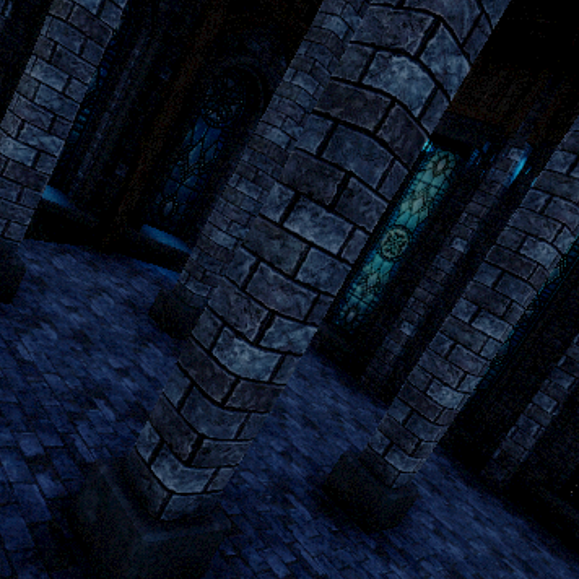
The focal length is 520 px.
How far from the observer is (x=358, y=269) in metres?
12.4

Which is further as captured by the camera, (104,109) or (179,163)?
(179,163)

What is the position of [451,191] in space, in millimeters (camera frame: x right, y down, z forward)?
(3344, -1998, 11073)

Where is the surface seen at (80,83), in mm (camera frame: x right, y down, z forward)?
(-2155, -2096, 5442)

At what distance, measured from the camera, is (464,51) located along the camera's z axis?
2794 millimetres

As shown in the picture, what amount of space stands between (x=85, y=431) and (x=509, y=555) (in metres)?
5.71

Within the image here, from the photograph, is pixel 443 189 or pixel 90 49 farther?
pixel 443 189

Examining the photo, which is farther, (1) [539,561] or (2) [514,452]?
(2) [514,452]

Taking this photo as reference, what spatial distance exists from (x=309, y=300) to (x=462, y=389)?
2.96 m

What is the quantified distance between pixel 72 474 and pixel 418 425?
328 centimetres

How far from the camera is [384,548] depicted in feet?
16.9

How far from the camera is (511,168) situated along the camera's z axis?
10242mm

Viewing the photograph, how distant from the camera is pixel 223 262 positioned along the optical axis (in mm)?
7809

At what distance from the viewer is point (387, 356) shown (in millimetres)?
10826

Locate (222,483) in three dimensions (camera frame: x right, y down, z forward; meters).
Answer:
(-0.42, 1.23, 3.18)

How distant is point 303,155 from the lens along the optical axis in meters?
2.87

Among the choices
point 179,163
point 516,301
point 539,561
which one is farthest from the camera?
point 179,163

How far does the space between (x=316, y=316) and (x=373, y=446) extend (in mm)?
2996

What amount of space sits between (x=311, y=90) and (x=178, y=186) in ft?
16.4

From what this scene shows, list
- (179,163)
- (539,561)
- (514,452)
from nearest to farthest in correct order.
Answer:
(539,561)
(514,452)
(179,163)

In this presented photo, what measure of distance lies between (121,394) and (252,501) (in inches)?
69.1

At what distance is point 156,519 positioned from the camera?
9.72ft

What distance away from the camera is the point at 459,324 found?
5251mm
